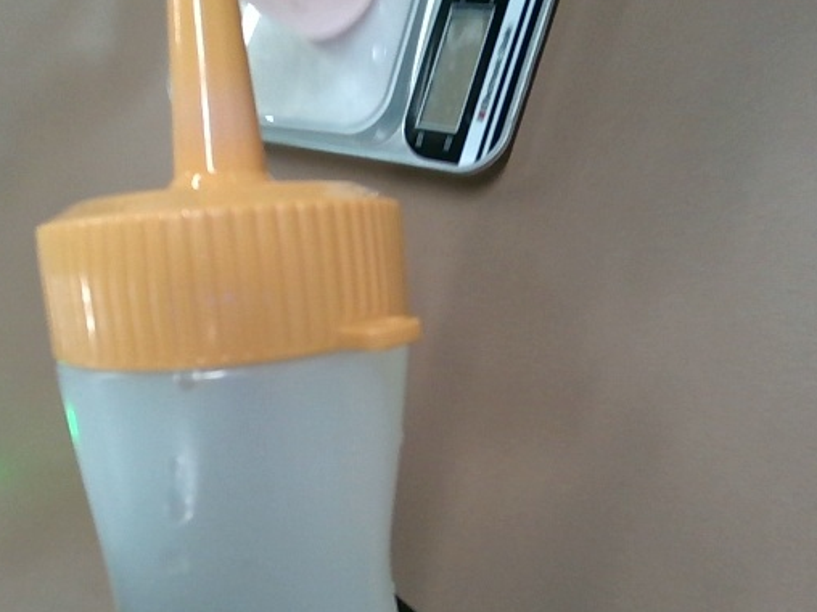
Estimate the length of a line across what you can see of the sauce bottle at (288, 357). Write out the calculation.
Real size ≈ 5.6 cm
Edges: (61, 399), (418, 334)
Apparent size = sqrt((418 - 61)^2 + (399 - 334)^2) = 363 px
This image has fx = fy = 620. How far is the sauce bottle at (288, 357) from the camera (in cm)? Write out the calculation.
Depth = focal length * real size / apparent size = 620 * 5.6 / 363 = 9.6 cm
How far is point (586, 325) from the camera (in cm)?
26.8
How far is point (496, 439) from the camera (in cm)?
28.5
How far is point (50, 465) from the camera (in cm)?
45.0
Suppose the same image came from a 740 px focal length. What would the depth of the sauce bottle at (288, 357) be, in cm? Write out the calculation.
Depth = focal length * real size / apparent size = 740 * 5.6 / 363 = 11.4 cm
